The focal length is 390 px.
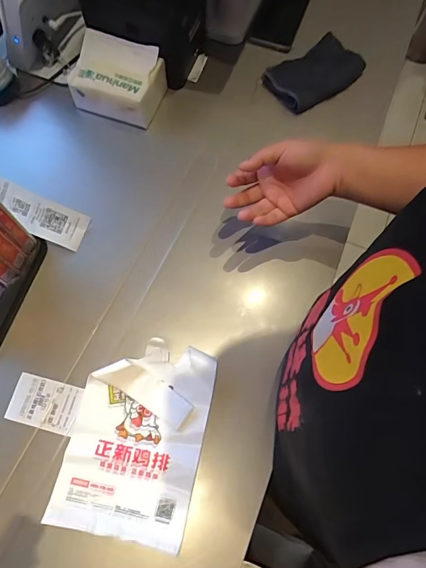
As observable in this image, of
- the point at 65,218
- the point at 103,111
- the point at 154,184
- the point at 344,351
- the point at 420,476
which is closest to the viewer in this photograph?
the point at 420,476

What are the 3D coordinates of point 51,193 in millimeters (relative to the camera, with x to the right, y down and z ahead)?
(-302, -170, 730)

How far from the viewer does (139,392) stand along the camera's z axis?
0.47 metres

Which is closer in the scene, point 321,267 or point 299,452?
point 299,452

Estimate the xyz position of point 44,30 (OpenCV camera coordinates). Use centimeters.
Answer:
(-25.6, -38.5, 59.5)

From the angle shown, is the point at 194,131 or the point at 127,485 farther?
the point at 194,131

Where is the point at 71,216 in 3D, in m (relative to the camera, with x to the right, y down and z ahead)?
(-0.193, -0.092, 0.536)

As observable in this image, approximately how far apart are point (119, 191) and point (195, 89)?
0.715ft

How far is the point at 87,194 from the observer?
0.72m

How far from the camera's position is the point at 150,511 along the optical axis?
1.417ft

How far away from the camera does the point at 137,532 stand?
16.47 inches

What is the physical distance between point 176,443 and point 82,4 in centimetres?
61.0

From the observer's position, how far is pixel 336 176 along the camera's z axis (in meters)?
0.43

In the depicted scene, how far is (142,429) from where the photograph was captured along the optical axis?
0.46 meters

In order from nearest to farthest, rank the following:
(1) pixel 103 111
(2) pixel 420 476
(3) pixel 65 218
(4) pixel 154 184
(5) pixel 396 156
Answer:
(2) pixel 420 476 → (5) pixel 396 156 → (3) pixel 65 218 → (1) pixel 103 111 → (4) pixel 154 184

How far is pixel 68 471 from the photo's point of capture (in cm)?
44.2

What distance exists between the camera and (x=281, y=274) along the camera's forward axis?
21.31 inches

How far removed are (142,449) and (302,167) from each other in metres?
0.37

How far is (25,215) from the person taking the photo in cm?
52.1

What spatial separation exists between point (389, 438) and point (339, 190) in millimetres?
297

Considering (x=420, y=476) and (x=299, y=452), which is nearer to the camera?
(x=420, y=476)

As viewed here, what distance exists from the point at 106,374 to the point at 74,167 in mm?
409

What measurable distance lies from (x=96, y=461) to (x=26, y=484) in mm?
83
